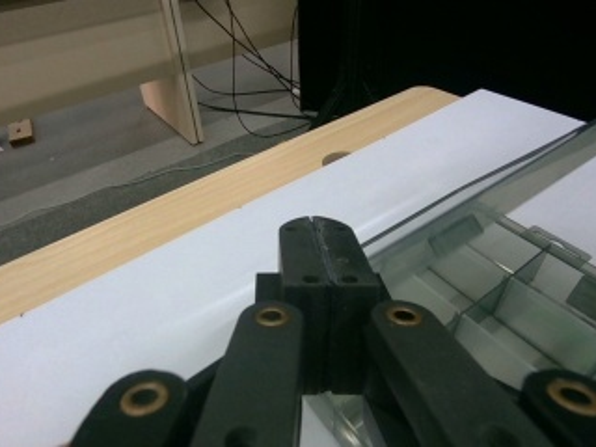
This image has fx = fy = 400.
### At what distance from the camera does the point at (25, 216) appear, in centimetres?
144.3 centimetres

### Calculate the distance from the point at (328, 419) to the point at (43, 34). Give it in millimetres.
1494 millimetres

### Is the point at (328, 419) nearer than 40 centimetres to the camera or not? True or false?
true

